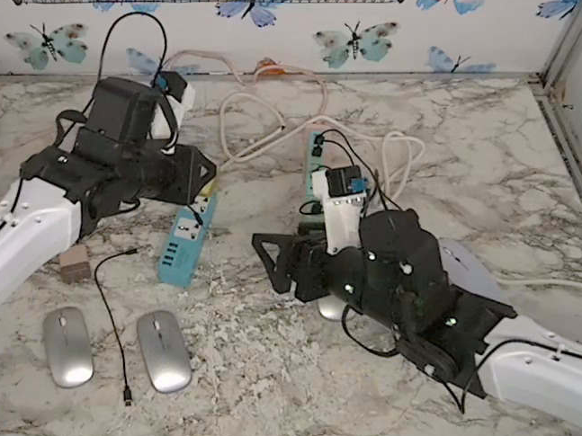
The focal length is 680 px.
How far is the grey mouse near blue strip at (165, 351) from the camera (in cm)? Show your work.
Edge pixels: (155, 309), (175, 393)
Physical size: about 11.1 cm
Size in the image = sqrt((175 - 155)^2 + (393 - 309)^2) = 86 px
Distance from the camera = focal length * physical size / size in the image = 680 * 11.1 / 86 = 87.8 cm
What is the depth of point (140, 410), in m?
0.865
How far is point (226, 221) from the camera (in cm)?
104.2
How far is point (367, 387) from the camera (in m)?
0.883
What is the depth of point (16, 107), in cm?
120.1
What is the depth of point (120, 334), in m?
0.922
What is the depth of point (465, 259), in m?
0.977
